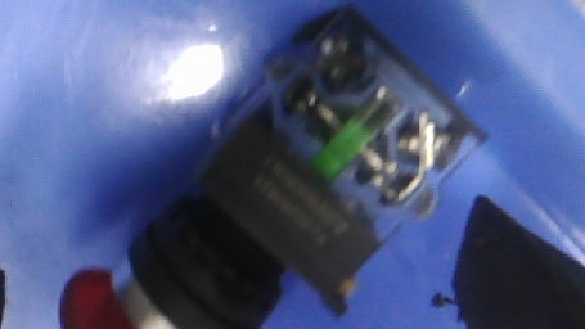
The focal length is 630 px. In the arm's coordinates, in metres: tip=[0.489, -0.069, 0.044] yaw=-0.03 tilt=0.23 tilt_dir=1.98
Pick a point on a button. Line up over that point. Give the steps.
Button: at (250, 255)
Going straight down, the gripper lands at: (233, 291)
Error right in the image ≈ 0.003 m
Error up in the image ≈ 0.011 m
Image right, in the arm's axes = (cos(yaw), sin(yaw)) = (cos(-0.03), sin(-0.03)) = (1.000, -0.030)
Image up, in the arm's axes = (-sin(yaw), cos(yaw)) = (0.030, 1.000)
Move = error right × image right + error up × image up = 0.003 × (1.000, -0.030) + 0.011 × (0.030, 1.000) = (0.003, 0.011) m
Goal = tip + move = (0.489, -0.069) + (0.003, 0.011) = (0.492, -0.058) m
Distance to move = √(0.003² + 0.011²) = 0.011 m
Lined up already (within 0.02 m)? 0.011 < 0.02, so yes
